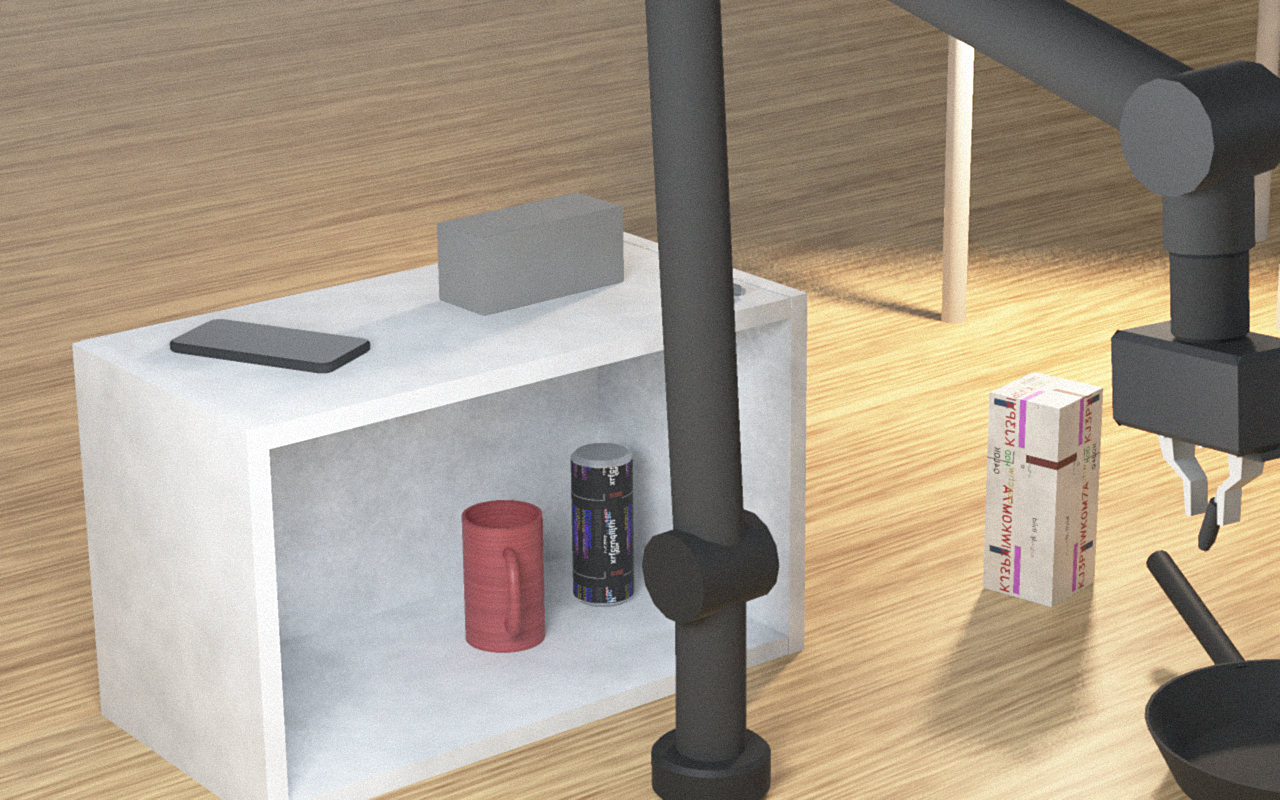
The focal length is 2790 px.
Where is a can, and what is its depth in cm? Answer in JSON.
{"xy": [602, 524], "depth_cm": 237.1}
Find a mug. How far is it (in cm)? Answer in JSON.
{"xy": [503, 576], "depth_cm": 228.9}
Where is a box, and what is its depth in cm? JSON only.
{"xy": [530, 253], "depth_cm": 221.7}
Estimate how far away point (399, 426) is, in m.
2.358
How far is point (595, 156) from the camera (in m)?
3.992
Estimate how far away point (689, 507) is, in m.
2.018
